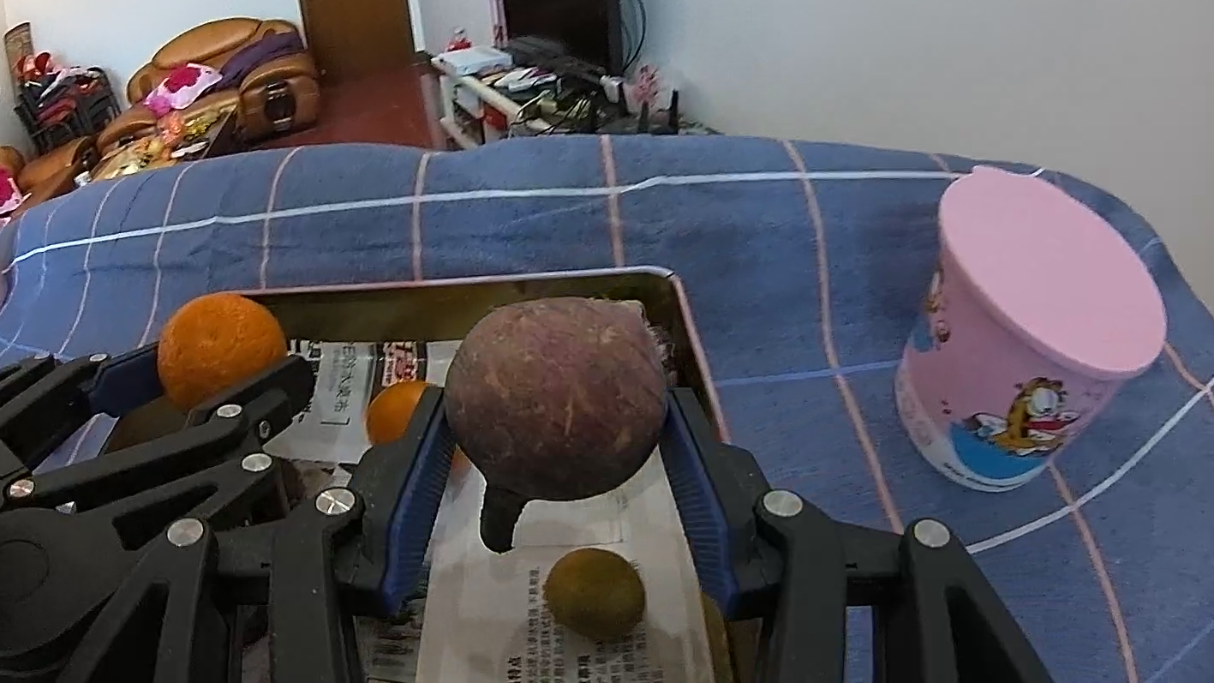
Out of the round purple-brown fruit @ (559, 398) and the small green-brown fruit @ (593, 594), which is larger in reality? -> round purple-brown fruit
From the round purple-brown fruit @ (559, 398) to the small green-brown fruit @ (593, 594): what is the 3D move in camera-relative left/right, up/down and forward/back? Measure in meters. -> right by 0.009, down by 0.061 and forward by 0.027
